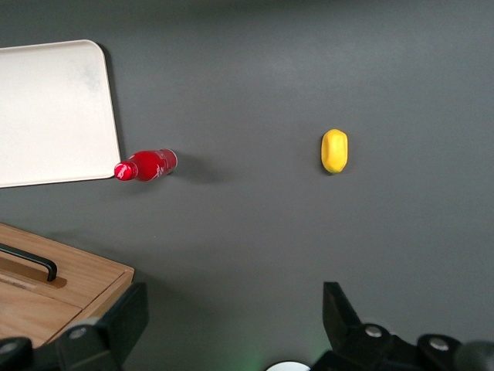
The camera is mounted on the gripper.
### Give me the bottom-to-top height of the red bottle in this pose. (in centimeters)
I'd say 18.6 centimeters.

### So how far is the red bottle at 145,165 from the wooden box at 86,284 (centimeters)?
It's about 26.2 centimeters.

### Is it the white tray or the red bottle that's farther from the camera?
The white tray, I'd say.

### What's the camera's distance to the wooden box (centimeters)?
Around 54.0 centimeters.

